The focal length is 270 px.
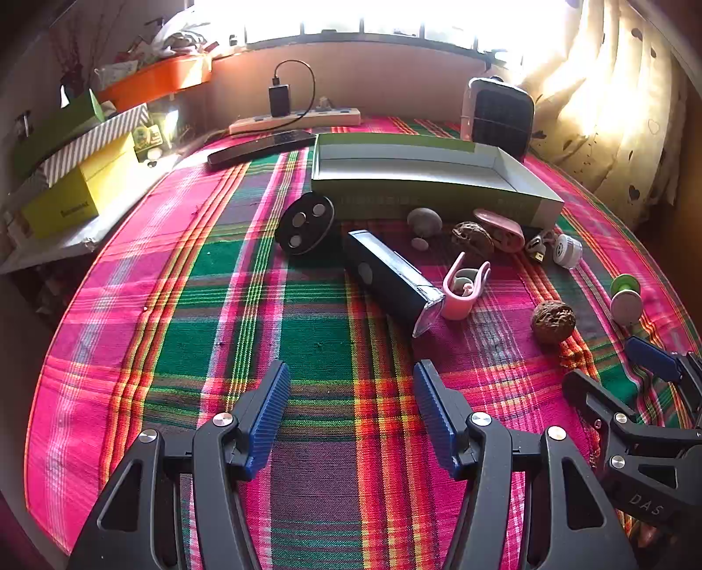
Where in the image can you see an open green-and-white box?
(438, 176)

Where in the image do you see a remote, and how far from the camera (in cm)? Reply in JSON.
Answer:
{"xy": [261, 149], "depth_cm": 31.4}

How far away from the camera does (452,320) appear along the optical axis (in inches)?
5.76

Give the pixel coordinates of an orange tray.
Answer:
(153, 81)

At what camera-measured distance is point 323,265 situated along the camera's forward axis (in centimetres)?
17.5

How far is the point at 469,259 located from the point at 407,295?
7.2cm

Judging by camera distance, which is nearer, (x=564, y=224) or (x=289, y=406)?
(x=289, y=406)

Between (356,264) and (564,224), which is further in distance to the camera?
(564,224)

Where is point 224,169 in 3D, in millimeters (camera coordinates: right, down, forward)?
(-164, -167, 297)

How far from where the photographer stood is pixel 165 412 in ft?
0.347

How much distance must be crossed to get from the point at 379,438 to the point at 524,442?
0.061 meters

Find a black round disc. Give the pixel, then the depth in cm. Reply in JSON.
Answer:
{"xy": [306, 224], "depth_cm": 17.2}

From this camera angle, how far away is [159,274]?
6.75 inches

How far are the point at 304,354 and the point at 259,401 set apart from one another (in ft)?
0.160

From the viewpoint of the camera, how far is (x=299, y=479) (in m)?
0.093

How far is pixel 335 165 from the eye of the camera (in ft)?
0.929

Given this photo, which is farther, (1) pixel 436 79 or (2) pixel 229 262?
(1) pixel 436 79

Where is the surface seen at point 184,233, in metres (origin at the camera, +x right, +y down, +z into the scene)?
(-0.149, -0.058, 0.205)

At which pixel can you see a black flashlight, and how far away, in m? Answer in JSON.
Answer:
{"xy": [390, 281], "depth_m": 0.134}

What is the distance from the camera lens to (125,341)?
13.1cm

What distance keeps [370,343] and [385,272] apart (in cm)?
3.7

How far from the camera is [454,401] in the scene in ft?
0.276
